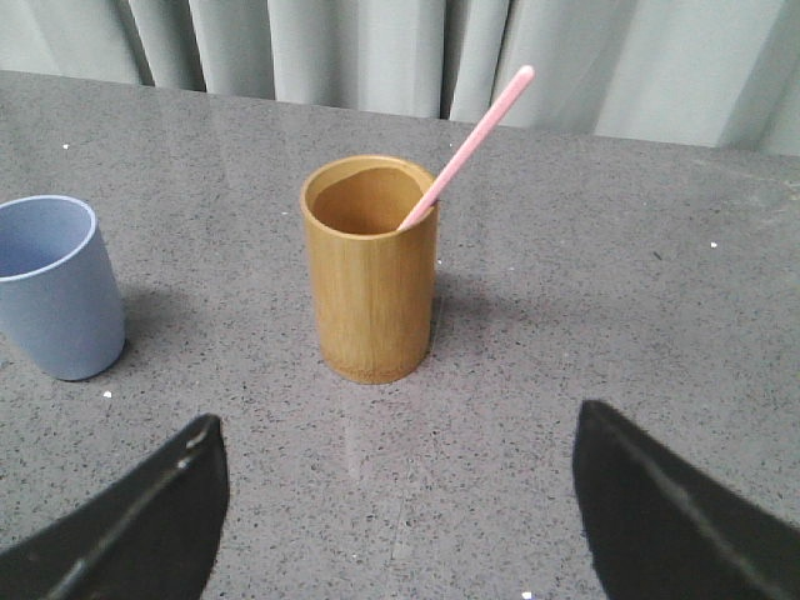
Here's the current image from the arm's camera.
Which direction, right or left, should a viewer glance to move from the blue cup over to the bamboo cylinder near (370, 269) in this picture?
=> right
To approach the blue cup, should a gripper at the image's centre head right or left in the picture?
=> left
